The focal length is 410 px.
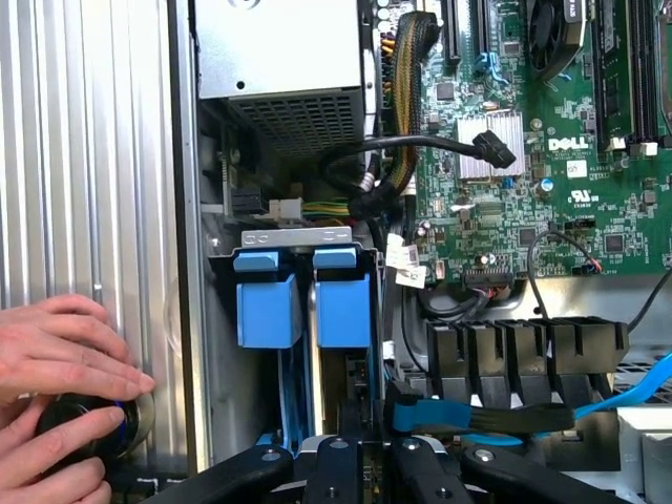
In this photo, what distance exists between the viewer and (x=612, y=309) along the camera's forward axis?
0.303 m

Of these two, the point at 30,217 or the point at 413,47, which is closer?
the point at 413,47

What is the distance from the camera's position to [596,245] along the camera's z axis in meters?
0.289

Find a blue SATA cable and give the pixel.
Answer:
(494, 440)

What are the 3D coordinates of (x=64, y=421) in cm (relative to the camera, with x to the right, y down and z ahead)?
(-19.1, 11.6, 28.8)

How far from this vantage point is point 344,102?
6.61 inches

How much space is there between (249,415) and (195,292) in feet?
0.300

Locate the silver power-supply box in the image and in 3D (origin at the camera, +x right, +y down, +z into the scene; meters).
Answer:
(284, 63), at (-0.020, -0.074, 0.157)

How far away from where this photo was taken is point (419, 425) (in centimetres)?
12.4

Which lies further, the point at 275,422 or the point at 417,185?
the point at 417,185

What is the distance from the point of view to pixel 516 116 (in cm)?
28.7

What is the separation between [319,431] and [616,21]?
0.310 m

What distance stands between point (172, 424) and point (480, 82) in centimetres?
35.9

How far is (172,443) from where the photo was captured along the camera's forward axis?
0.339 meters

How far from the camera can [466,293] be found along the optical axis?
301mm

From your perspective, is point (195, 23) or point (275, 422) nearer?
point (195, 23)

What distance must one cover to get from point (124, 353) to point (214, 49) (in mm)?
256

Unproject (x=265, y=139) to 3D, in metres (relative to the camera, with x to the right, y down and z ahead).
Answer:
(-0.035, -0.059, 0.208)

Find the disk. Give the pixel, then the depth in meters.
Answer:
(343, 307), 0.164 meters

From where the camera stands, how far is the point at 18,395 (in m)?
0.274
